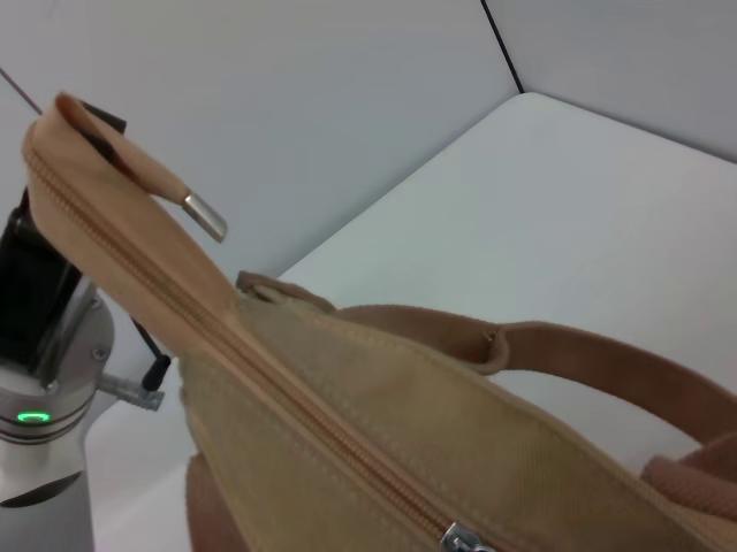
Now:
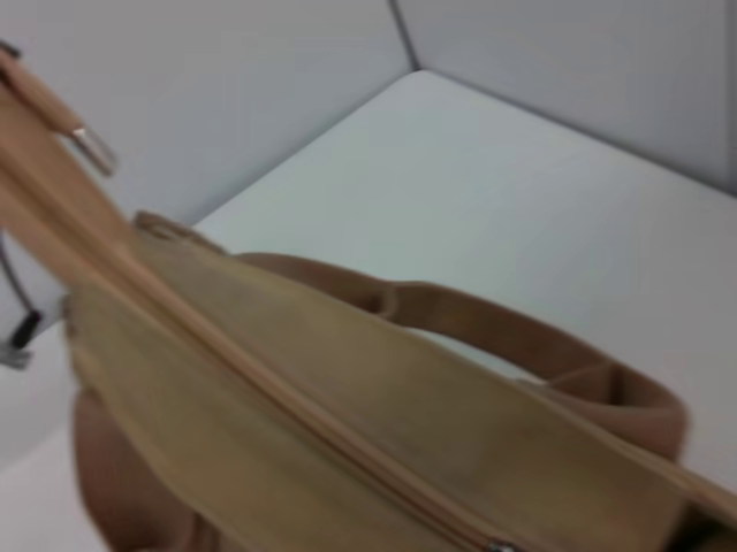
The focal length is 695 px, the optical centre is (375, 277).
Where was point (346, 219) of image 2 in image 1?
[452, 249]
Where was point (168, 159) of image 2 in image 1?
[278, 196]
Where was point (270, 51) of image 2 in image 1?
[373, 85]
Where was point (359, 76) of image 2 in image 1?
[463, 102]
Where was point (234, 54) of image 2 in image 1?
[338, 91]
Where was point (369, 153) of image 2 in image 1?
[474, 181]
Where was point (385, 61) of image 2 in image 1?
[489, 86]
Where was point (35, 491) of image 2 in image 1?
[160, 523]
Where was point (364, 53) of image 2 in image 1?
[467, 79]
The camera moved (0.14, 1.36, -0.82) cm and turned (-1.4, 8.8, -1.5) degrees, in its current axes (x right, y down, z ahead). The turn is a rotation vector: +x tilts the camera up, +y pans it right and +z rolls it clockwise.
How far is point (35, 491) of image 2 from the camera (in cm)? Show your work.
In image 1: (160, 523)
Lens distortion: small
With the camera's turn undone = (160, 523) rotated by (1.4, -8.8, 1.5) degrees = (32, 511)
Parallax in y = 511 - 491 = 20 px
Pixels from centre = 511 - 277 = 234 px
Depth = (focal length * move down - pixels from centre * move ahead) / parallax = (695 * 1.36 - 234 * (-0.82)) / 20 = (945.2 - (-191.88)) / 20 = 1137.08 / 20 = 56.9 cm
